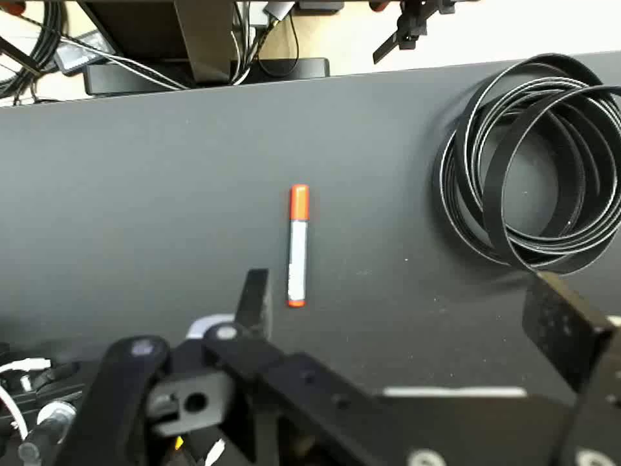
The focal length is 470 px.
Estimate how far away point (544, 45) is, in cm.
152.4
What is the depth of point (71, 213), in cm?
47.2
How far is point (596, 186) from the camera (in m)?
0.506
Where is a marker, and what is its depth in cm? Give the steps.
Position in the image: (297, 272)
Edges: (296, 307), (299, 184)
Apparent span = √((299 - 296)² + (307 - 184)²) = 123 px
Physical span ≈ 13.0 cm
Depth = focal length × physical span / apparent span = 470 × 13.0 / 123 = 49.7 cm
